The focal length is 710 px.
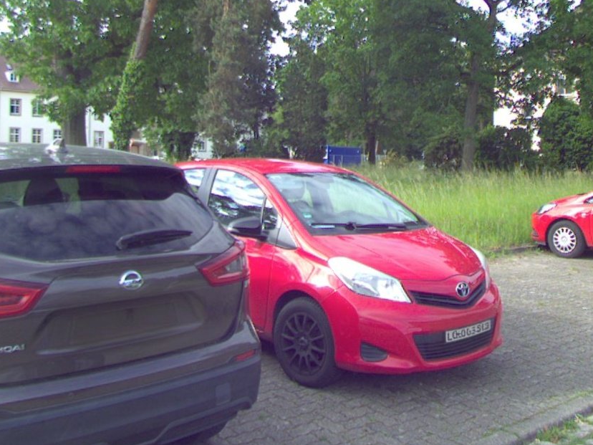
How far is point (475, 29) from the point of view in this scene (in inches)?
1162

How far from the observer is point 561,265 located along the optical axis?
10.5 m

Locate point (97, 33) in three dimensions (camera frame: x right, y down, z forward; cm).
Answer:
(-840, -765, 2933)

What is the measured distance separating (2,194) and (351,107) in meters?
58.8

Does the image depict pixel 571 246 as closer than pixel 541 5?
Yes

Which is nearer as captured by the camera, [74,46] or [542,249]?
[542,249]

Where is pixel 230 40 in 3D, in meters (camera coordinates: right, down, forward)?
(-2.34, -6.21, 24.78)

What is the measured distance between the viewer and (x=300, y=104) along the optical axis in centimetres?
5722

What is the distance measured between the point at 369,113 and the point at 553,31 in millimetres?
23809

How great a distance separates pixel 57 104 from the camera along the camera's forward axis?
29.5 meters

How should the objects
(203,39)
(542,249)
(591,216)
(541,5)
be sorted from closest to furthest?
(591,216) < (542,249) < (203,39) < (541,5)

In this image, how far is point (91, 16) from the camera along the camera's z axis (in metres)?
29.1

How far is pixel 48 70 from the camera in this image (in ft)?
94.1

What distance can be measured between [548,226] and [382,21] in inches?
828

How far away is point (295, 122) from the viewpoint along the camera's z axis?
5780 cm

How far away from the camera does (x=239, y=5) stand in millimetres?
25201

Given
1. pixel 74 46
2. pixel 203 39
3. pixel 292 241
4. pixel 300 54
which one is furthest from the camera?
pixel 300 54

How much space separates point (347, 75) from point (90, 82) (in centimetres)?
3223

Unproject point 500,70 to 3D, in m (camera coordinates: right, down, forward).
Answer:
(10.21, -7.32, 35.13)

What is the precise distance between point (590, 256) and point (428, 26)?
78.9ft

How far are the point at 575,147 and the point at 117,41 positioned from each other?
3980cm

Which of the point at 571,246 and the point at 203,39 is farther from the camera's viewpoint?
the point at 203,39

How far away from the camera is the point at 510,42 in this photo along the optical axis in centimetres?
3315
